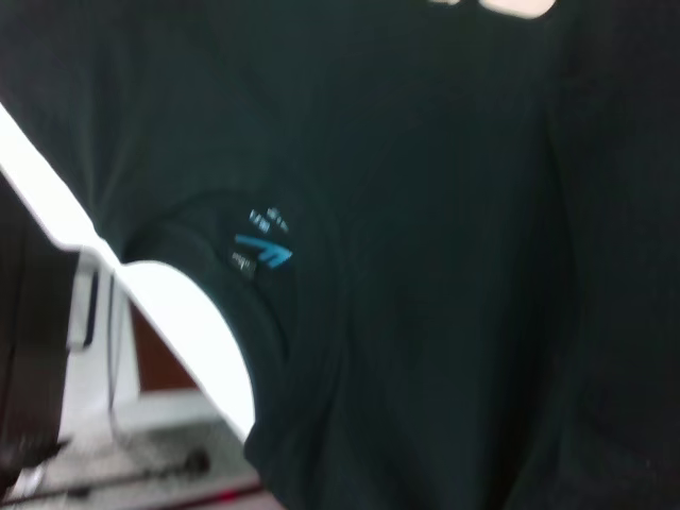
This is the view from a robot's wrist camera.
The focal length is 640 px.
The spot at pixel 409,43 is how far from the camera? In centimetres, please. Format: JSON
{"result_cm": 29.0}
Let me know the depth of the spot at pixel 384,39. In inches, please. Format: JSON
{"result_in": 11.7}
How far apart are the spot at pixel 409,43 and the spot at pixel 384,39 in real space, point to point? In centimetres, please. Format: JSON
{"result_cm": 1.3}
